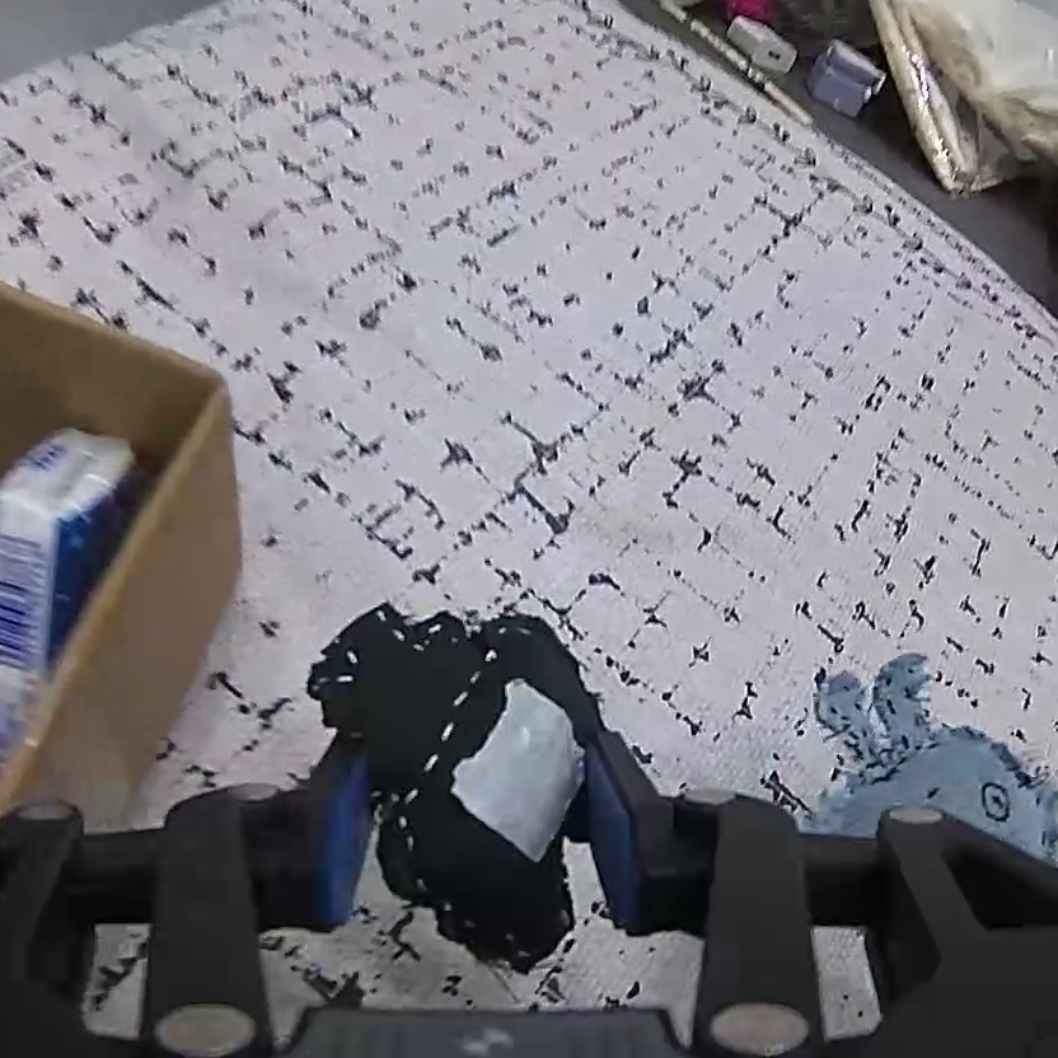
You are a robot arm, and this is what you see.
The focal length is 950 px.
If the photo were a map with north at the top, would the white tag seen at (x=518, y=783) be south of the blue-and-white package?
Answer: Yes.
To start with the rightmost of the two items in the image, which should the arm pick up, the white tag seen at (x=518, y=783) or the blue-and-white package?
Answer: The white tag.
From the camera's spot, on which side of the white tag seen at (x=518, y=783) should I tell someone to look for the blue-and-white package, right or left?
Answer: Left.
